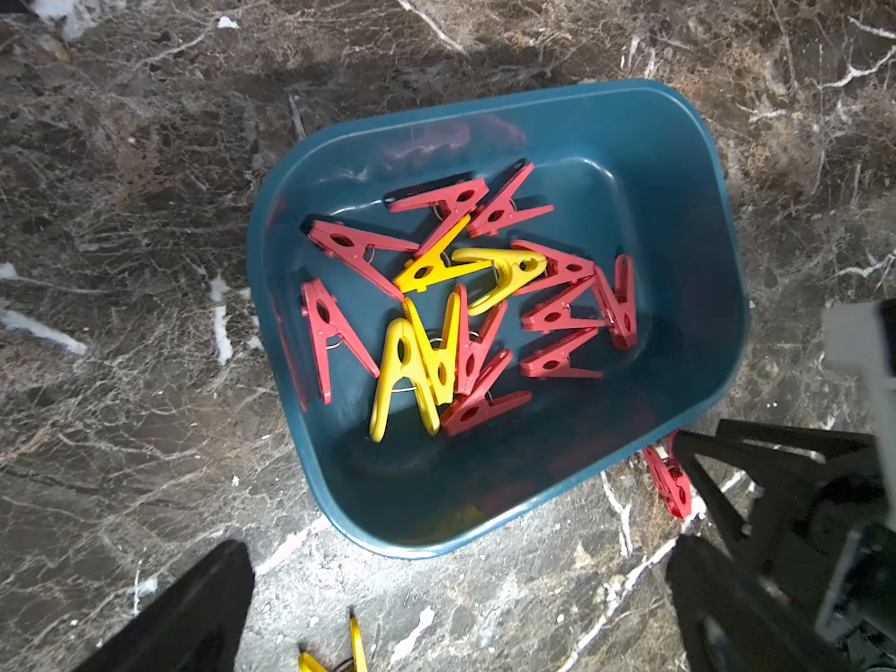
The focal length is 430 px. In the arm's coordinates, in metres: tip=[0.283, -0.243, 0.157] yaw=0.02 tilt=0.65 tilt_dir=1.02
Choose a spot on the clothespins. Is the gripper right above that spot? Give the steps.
Clothespins: at (448, 310)
Spot straight below the gripper: (354, 436)
Offset right in the picture ~ 0.048 m
Offset up in the picture ~ 0.061 m
Picture right, in the arm's axes = (cos(yaw), sin(yaw)) = (cos(0.02), sin(0.02)) = (1.000, 0.020)
Picture up, in the arm's axes = (-sin(yaw), cos(yaw)) = (-0.020, 1.000)
Move = offset right * picture right + offset up * picture up = 0.048 * (1.000, 0.020) + 0.061 * (-0.020, 1.000) = (0.047, 0.062) m
Target = tip + move = (0.283, -0.243) + (0.047, 0.062) = (0.330, -0.181) m
Length of the move = sqrt(0.047**2 + 0.062**2) = 0.078 m
Lined up (within 0.02 m)? 0.078 >= 0.02, so no
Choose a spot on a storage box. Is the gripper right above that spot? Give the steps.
Storage box: at (637, 132)
Spot straight below the gripper: (354, 436)
Offset right in the picture ~ 0.156 m
Offset up in the picture ~ 0.161 m
Picture right, in the arm's axes = (cos(yaw), sin(yaw)) = (cos(0.02), sin(0.02)) = (1.000, 0.020)
Picture up, in the arm's axes = (-sin(yaw), cos(yaw)) = (-0.020, 1.000)
Move = offset right * picture right + offset up * picture up = 0.156 * (1.000, 0.020) + 0.161 * (-0.020, 1.000) = (0.153, 0.164) m
Target = tip + move = (0.283, -0.243) + (0.153, 0.164) = (0.436, -0.079) m
Length of the move = sqrt(0.153**2 + 0.164**2) = 0.224 m
Lined up (within 0.02 m)? 0.224 >= 0.02, so no
